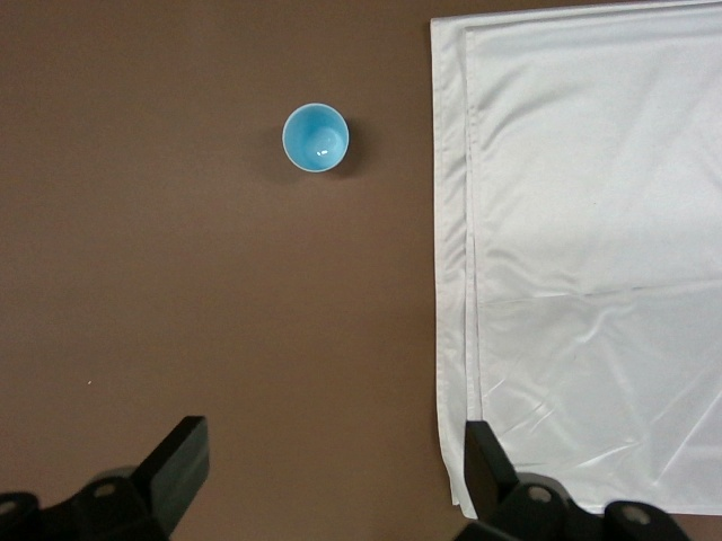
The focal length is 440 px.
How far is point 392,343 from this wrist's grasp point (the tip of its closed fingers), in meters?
0.46

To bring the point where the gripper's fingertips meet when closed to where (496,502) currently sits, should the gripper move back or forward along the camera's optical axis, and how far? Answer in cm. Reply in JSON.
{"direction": "back", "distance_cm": 5.0}

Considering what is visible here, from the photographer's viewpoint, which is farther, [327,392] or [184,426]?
[327,392]

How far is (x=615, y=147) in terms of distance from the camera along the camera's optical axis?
56.6 centimetres

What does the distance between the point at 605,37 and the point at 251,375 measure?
2.133 ft

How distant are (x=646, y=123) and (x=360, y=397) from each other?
53.0 cm

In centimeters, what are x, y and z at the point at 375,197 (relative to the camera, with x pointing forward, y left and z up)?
(58.8, -1.4, 10.4)

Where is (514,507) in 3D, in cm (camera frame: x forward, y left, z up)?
(10.0, -3.5, -5.4)

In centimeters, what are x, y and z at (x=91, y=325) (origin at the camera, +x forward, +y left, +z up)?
(62.8, 39.5, -7.2)

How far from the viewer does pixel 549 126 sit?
56.5 cm

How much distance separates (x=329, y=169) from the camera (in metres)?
0.58

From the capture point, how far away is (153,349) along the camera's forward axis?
63.1 cm

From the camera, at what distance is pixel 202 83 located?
57.3cm

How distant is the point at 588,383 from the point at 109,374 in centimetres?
69.1

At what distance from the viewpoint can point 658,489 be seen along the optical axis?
631 millimetres

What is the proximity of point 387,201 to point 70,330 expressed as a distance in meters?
0.49

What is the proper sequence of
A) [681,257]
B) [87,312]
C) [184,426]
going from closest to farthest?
[184,426], [681,257], [87,312]

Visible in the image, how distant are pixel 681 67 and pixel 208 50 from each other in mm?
606

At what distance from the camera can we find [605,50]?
547mm

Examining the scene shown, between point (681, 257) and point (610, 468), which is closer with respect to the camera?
point (681, 257)

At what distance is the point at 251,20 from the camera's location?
0.56m

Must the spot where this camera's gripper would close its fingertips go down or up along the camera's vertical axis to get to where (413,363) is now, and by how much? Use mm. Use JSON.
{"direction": "down", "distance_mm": 63}

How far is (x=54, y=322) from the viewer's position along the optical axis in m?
0.63

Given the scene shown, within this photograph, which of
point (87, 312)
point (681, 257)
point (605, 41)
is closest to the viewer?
point (605, 41)

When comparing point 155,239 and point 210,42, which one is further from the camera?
point 155,239

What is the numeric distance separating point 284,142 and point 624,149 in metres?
0.44

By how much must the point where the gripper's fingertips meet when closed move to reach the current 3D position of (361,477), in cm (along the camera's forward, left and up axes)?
(48.5, -0.6, -23.9)
